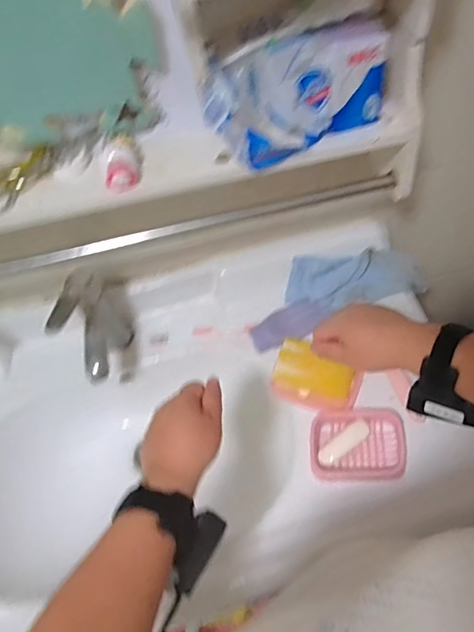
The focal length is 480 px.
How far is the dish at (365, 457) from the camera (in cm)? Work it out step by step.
Endpoints: (309, 445), (406, 445)
Physical size ≈ 13.1 cm
Size in pixels = 406 - 309 = 97 px
Depth = focal length * physical size / size in pixels = 480 * 13.1 / 97 = 64.8 cm
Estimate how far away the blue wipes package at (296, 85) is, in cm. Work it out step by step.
Endpoints: (203, 116), (389, 34)
Physical size ≈ 21.7 cm
Size in pixels = sqrt((389 - 203)^2 + (116 - 34)^2) = 203 px
Depth = focal length * physical size / size in pixels = 480 * 21.7 / 203 = 51.3 cm
